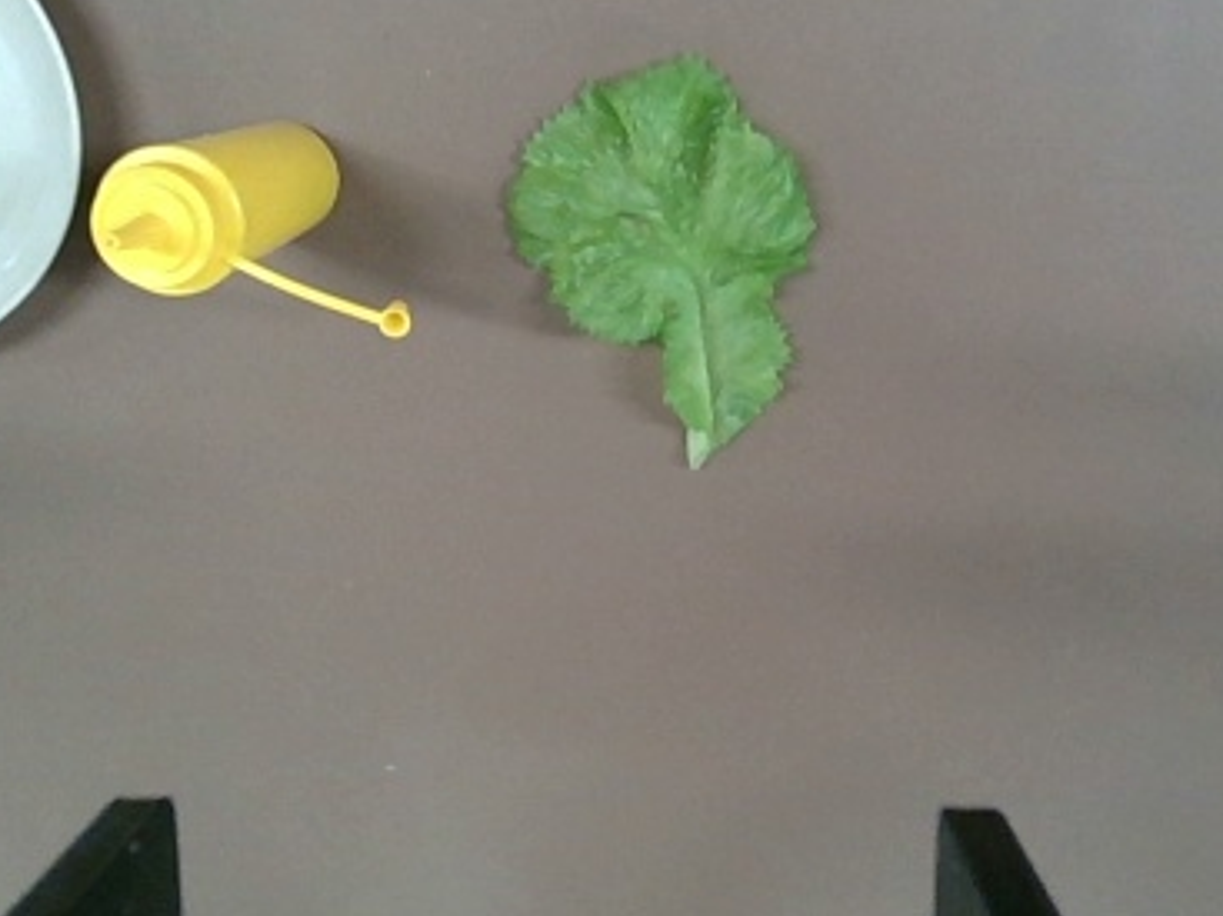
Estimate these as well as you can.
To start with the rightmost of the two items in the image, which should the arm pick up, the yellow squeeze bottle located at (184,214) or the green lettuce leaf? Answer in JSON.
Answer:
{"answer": "the green lettuce leaf"}
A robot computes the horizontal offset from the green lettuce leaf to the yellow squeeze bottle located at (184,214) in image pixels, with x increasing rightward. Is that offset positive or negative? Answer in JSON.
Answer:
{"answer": "negative"}
